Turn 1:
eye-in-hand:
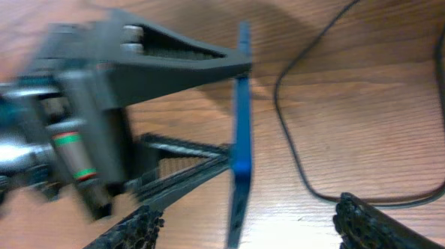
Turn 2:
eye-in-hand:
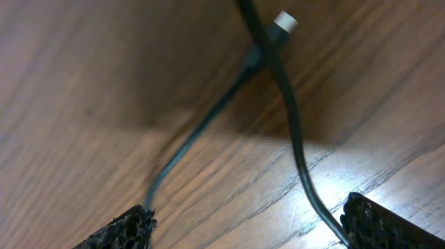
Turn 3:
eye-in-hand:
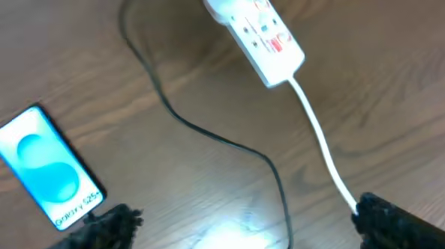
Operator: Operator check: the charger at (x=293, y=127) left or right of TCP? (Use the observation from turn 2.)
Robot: Right.
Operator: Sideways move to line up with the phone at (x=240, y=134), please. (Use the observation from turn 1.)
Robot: 0.1 cm right.
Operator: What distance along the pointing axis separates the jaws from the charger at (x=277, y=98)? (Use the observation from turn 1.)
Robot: 21.1 cm.
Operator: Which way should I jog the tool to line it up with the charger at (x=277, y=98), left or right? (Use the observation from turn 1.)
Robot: Right.
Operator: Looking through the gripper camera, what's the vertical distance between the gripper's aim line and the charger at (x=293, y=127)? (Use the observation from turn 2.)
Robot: 1.9 cm up.
